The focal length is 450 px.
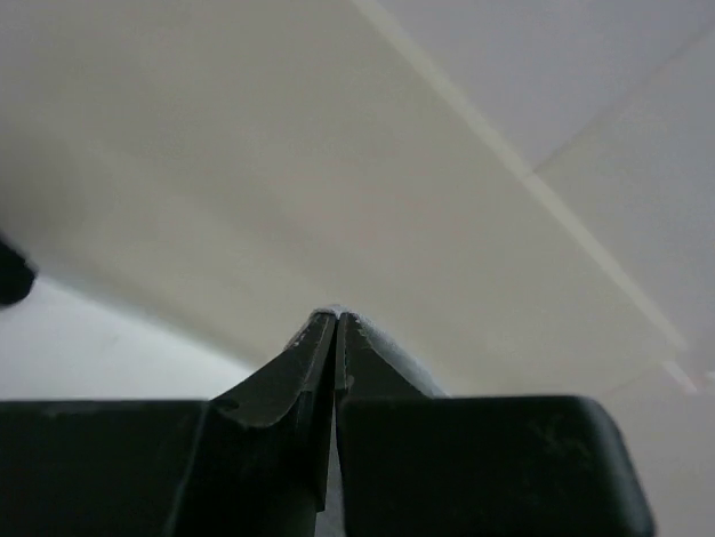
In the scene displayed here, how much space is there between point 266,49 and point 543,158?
1.251 feet

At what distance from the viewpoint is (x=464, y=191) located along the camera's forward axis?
0.620 meters

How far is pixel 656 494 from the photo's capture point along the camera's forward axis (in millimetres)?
768

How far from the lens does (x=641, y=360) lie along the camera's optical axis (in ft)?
2.893

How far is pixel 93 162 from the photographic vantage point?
1.805 ft

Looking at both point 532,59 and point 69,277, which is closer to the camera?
point 532,59

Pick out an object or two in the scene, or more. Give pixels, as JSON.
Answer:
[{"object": "grey cloth", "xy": [387, 347]}]

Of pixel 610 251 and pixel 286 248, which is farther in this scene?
pixel 610 251

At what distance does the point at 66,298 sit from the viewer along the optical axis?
628mm

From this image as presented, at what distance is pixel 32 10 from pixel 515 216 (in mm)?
630

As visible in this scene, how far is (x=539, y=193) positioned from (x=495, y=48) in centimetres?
21.6

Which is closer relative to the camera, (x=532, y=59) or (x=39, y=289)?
(x=532, y=59)

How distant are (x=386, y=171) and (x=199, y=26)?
273 mm

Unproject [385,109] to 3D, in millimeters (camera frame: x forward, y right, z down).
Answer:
(542, 34, -193)

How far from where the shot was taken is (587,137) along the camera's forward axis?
1.953 feet

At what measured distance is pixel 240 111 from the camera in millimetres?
528

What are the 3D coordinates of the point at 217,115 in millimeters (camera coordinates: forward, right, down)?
(529, -167, -182)

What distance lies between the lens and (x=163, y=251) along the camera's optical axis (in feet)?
2.096
